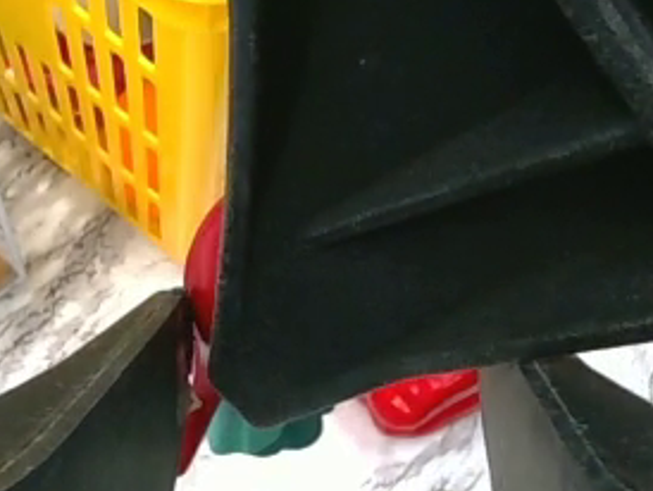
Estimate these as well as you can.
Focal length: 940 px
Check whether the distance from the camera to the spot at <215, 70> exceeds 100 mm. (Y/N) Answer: Y
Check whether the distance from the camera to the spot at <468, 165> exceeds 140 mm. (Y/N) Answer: N
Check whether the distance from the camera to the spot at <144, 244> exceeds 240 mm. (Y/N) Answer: Y
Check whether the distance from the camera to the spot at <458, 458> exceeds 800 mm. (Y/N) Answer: N
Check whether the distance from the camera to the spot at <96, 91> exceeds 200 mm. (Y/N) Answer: Y
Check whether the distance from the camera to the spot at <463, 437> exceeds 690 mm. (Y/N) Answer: N
